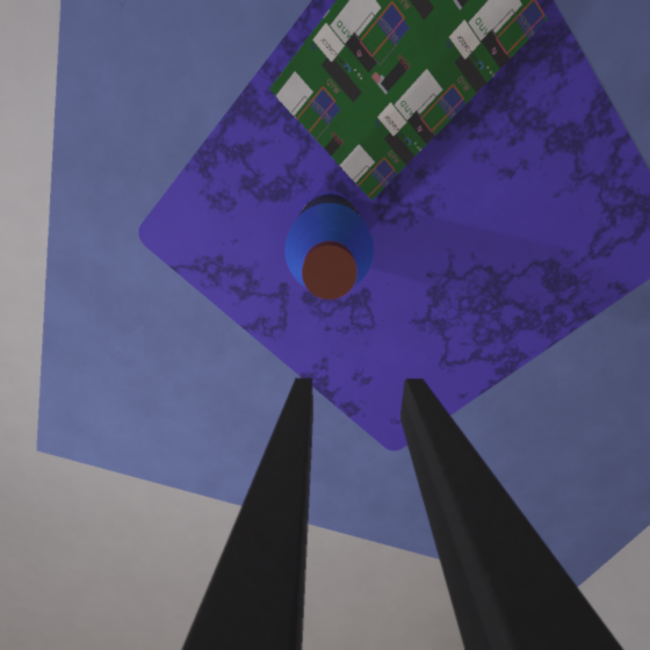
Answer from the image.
right shift needed to reach the book? True or false?
Answer:
True
Compare the spot at pixel (x=223, y=284) and the bottle: which is nearer the fingertips?
Answer:
Weighing the spot at pixel (x=223, y=284) against the bottle, the one closer to the hand is the bottle.
Am I supposed to move up or down in my camera frame to point at the book?
Answer:
Judging by the wrist camera, the tool tip reaches alignment with the book by moving up.
By how much, and which way, is the spot at pixel (x=628, y=219) off to the side of the gripper in centimeters?
Answer:
Seen from the wrist camera, the spot at pixel (x=628, y=219) is offset from the fingertips by 28 cm right.
